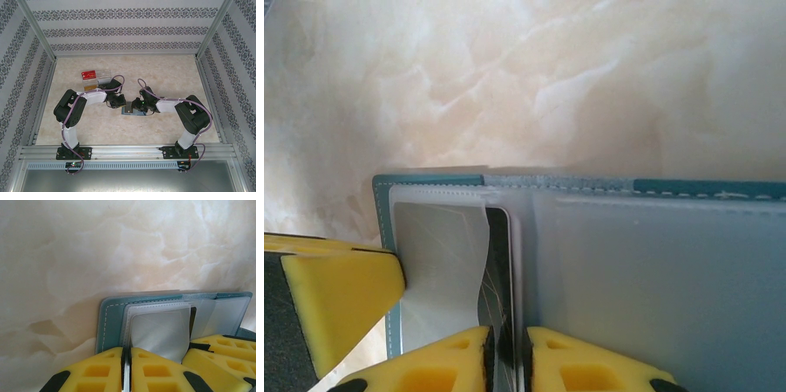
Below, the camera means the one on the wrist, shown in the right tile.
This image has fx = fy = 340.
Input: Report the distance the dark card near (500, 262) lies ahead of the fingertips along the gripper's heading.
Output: 7 millimetres
